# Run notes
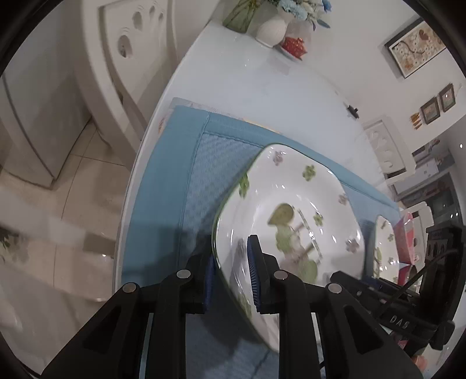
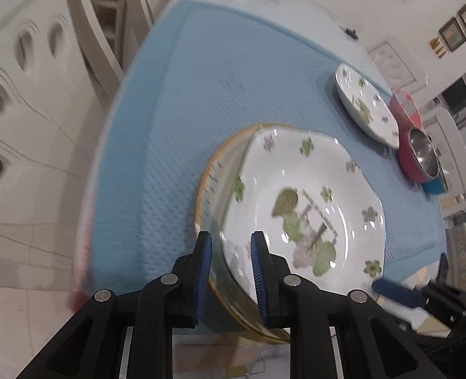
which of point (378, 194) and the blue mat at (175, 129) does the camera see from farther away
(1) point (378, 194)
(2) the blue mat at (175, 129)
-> 1
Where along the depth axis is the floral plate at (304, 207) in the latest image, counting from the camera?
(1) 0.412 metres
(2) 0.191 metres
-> 2
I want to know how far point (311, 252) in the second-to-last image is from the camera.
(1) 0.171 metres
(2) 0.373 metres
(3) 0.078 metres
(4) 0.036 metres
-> 1
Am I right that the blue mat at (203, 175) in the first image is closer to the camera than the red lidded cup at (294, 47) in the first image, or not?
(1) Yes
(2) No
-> 1
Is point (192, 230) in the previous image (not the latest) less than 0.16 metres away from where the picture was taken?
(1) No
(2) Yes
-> 2
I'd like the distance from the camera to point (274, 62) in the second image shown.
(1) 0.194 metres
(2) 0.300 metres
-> 2
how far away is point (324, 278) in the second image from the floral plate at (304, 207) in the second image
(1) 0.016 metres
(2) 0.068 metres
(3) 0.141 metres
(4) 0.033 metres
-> 2
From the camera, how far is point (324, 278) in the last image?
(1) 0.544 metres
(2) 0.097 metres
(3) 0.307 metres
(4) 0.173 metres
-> 4
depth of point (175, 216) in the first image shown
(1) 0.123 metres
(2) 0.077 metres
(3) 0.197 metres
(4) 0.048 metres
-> 1
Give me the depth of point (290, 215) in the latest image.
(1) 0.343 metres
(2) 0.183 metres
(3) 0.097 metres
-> 2
